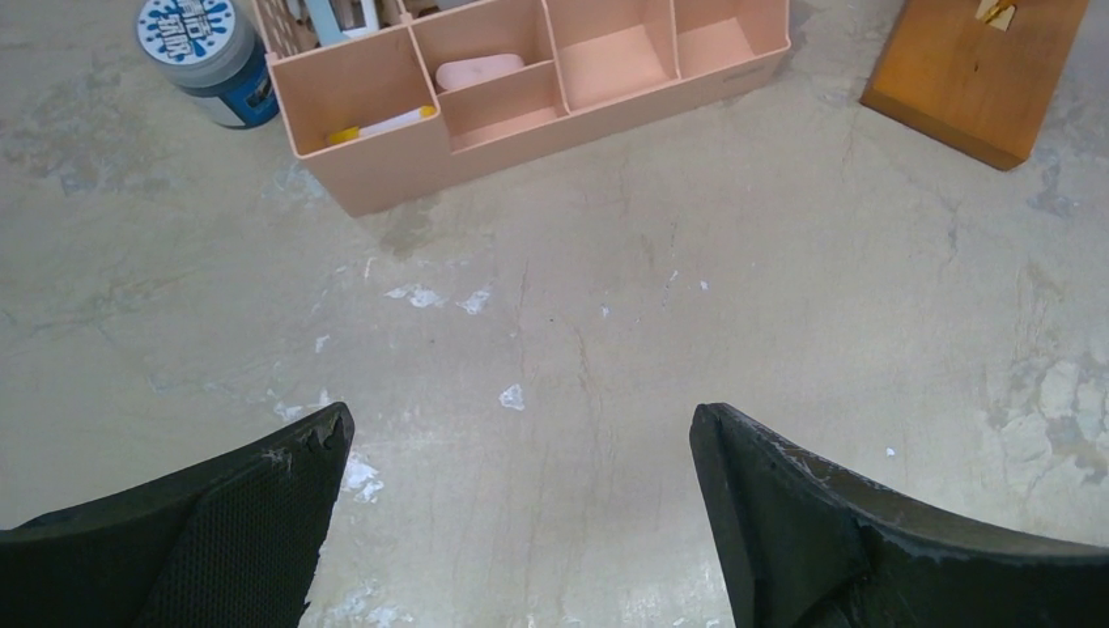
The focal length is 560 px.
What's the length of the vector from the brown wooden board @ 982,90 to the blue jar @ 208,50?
53 cm
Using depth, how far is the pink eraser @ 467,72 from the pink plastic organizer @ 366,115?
8 cm or so.
